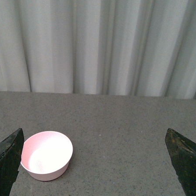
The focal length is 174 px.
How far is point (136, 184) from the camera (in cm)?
37.4
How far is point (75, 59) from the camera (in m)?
0.671
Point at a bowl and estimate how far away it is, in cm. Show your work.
Location: (46, 155)
Edges: (40, 181), (52, 131)
Span in pixels = sqrt((52 - 40)^2 + (181 - 131)^2) = 51 px
True span: about 11.9 cm
Depth = focal length * true span / span in pixels = 174 * 11.9 / 51 = 40.6 cm
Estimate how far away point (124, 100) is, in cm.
67.2
